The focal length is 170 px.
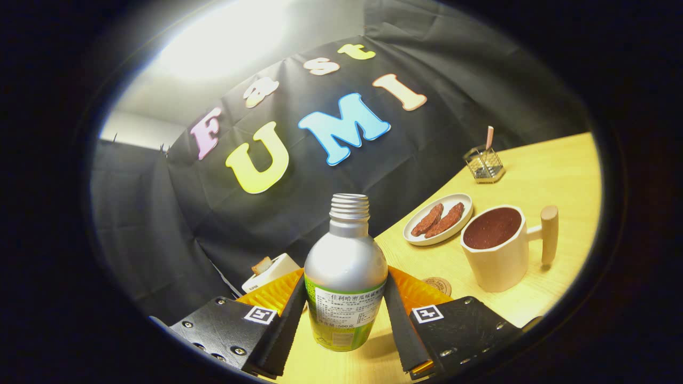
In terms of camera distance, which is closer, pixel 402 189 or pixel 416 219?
pixel 416 219

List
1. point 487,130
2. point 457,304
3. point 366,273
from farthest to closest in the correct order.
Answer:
1. point 487,130
2. point 366,273
3. point 457,304

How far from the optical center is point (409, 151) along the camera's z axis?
0.664 metres

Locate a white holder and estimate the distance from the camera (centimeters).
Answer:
(277, 270), 37.0 centimeters

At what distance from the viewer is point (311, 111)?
68.3cm

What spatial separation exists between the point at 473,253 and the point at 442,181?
2.043ft

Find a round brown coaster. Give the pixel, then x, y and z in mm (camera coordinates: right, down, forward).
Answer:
(439, 285), at (139, 152, 187)

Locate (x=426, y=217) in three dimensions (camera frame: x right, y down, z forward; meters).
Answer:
(0.222, 0.074, 0.416)

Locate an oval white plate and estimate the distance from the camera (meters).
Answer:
(421, 235), 0.377 meters

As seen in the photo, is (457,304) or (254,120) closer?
(457,304)

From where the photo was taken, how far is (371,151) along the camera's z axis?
26.26 inches

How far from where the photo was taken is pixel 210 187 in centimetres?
68.0

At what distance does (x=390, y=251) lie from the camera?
1.299 ft

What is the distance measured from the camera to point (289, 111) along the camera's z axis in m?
0.686

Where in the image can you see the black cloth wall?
[160, 213]

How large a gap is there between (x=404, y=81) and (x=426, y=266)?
92.5 cm

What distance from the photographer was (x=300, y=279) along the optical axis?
116 millimetres

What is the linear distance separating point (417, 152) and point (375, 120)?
9.00 inches

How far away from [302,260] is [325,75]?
1.012 meters

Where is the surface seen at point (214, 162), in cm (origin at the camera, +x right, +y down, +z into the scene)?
(-62.6, -17.6, 68.9)

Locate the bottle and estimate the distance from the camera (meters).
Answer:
(346, 278), 0.096 meters

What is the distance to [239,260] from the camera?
66.7cm

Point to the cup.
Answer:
(498,251)
